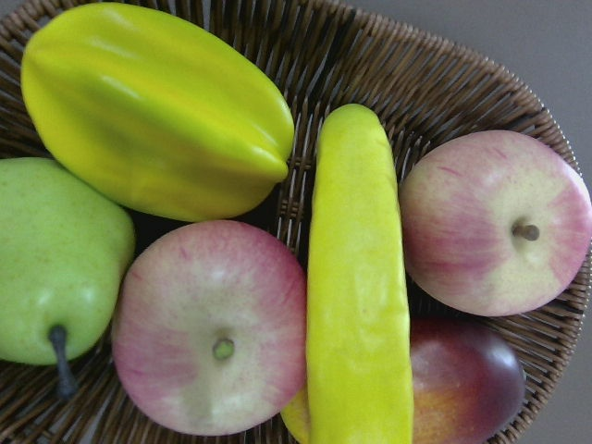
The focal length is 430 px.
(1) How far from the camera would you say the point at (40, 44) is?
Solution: Looks like 13.6 cm.
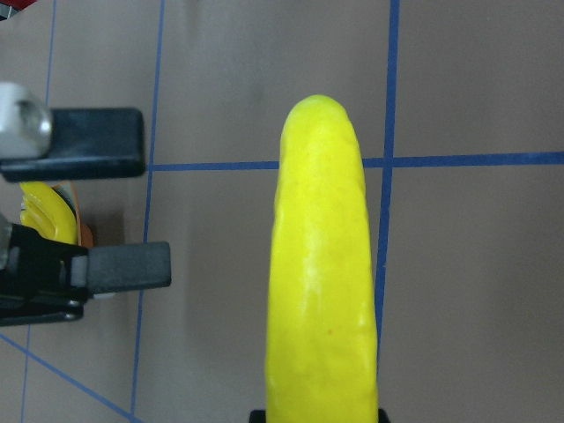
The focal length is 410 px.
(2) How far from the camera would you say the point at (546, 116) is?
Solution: Looks like 34.1 cm.
